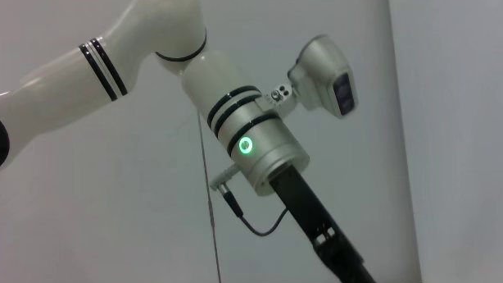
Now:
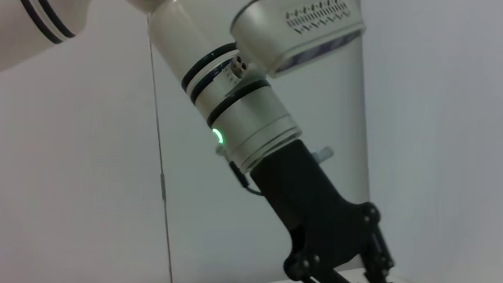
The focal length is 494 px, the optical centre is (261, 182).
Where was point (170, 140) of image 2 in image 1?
[216, 169]
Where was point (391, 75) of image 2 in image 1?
[426, 94]
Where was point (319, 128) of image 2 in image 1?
[357, 149]
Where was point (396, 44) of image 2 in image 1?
[430, 65]
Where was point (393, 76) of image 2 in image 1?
[429, 96]
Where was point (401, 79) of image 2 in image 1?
[438, 98]
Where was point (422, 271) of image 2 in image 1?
out of view
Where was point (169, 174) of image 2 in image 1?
[217, 201]
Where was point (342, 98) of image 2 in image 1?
[379, 119]
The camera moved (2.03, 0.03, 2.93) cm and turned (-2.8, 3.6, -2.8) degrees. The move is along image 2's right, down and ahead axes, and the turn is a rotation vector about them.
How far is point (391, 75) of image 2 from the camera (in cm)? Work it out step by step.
Same point in image 1: (426, 94)
Lens distortion: small
With the camera's turn undone = (426, 94) rotated by (2.8, -3.6, 2.8) degrees = (398, 78)
Disparity in x = 398 − 391 = 7 px, too small to triangulate
Estimated depth ≈ 78.6 cm
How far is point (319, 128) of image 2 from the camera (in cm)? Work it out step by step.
Same point in image 1: (357, 149)
Lens distortion: small
With the camera's turn undone = (357, 149) rotated by (2.8, -3.6, 2.8) degrees = (328, 129)
Disparity in x = 328 − 319 = 9 px, too small to triangulate
Estimated depth ≈ 85.9 cm
